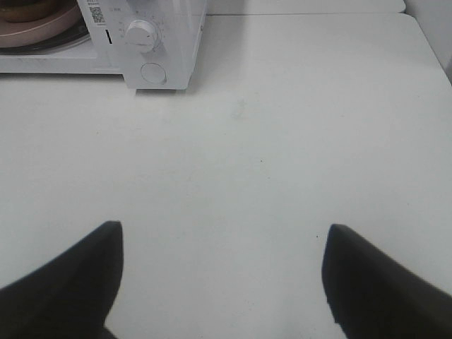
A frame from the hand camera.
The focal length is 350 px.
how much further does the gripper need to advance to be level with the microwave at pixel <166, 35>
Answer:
Close to 376 mm.
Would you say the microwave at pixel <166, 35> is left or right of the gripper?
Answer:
My answer: left.
